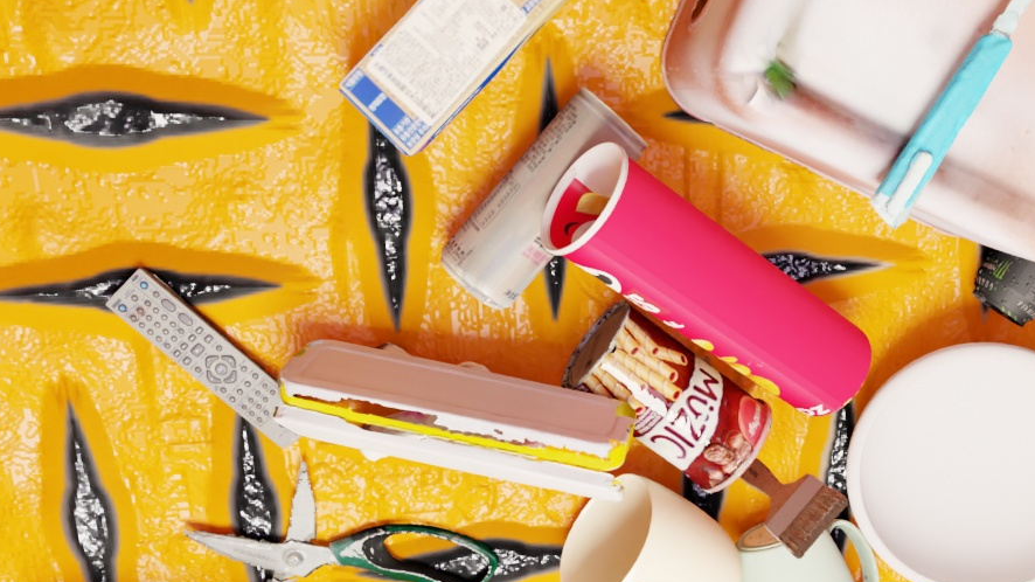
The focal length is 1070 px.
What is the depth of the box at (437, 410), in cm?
63.1
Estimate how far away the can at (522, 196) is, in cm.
64.5
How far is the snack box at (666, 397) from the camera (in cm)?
68.9
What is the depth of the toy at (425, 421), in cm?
68.5
